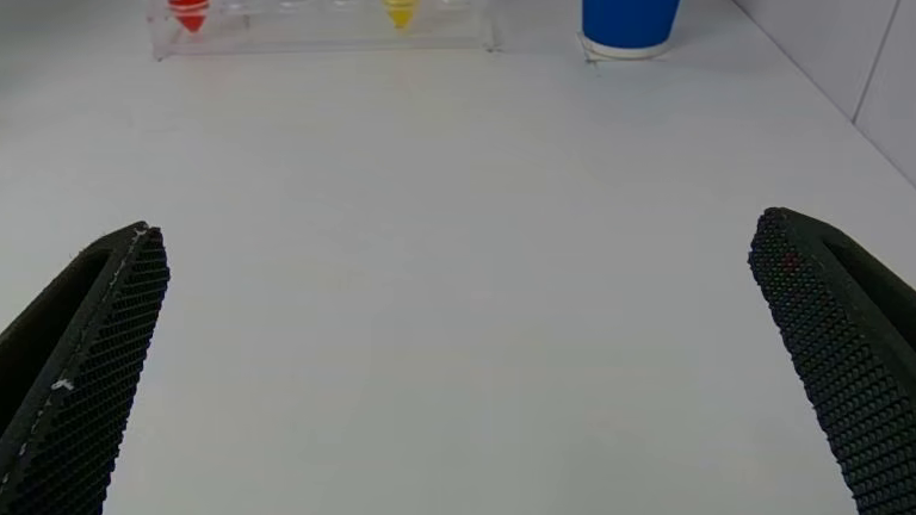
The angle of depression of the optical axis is 37 deg.
